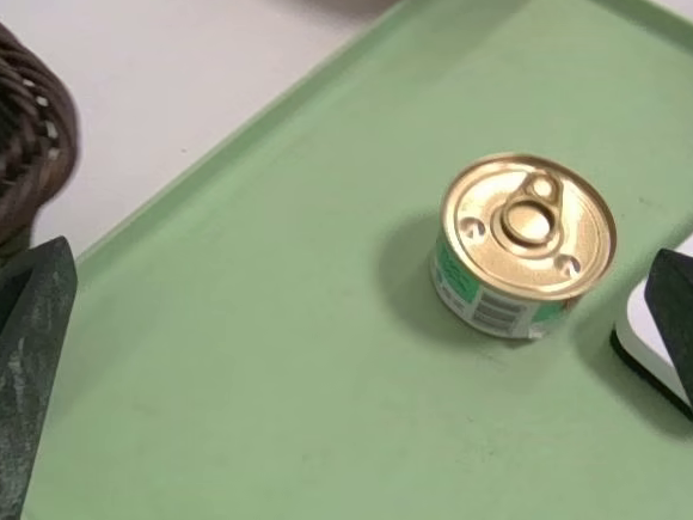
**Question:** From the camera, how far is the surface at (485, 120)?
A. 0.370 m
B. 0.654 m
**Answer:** A. 0.370 m

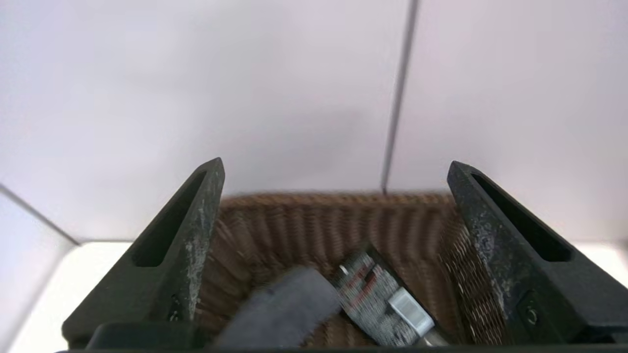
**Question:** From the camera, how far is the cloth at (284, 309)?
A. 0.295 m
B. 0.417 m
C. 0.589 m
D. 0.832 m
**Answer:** A. 0.295 m

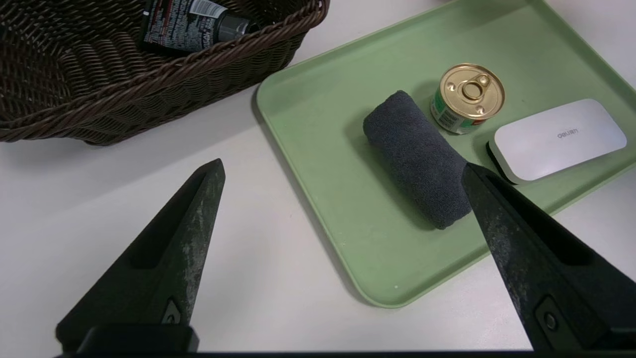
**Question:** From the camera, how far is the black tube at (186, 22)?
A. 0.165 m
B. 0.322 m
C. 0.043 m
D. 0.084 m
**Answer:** B. 0.322 m

